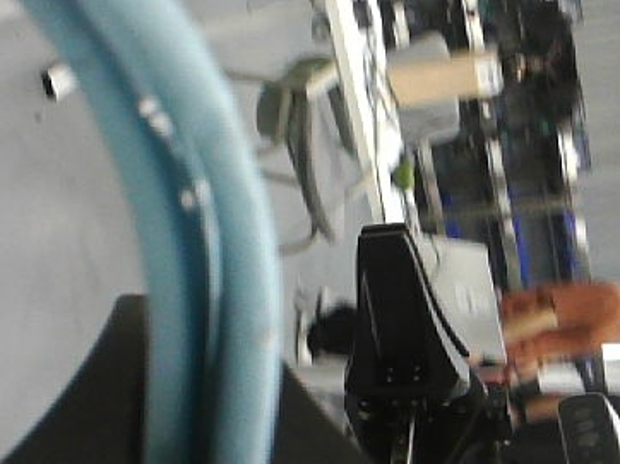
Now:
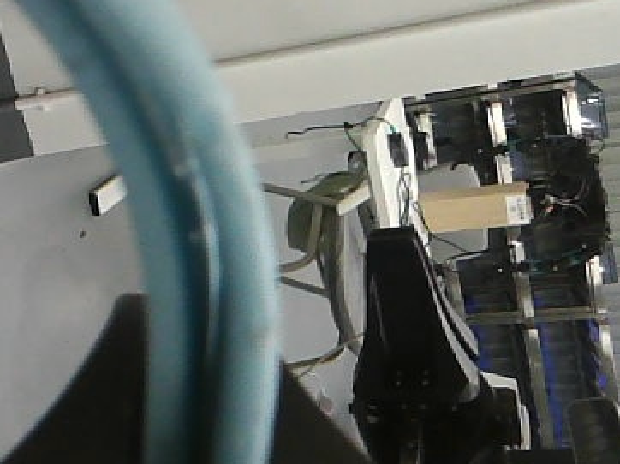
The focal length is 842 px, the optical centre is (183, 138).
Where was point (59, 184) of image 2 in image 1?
[6, 60]
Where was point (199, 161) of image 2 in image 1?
moved
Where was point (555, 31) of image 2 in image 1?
out of view
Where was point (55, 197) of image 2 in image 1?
[4, 76]
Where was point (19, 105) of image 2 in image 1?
out of view
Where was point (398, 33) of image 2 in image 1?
out of view
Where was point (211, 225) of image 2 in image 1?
moved
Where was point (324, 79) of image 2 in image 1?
out of view
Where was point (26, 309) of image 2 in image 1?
out of view
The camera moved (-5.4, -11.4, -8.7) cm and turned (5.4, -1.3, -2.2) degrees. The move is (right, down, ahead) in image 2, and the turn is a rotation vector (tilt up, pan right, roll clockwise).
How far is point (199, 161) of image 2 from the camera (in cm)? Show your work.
In image 1: it moved, so can't triangulate
Depth ≈ 7.6 cm
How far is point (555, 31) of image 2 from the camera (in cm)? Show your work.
In image 1: out of view, so can't triangulate
Depth ≈ 130.7 cm
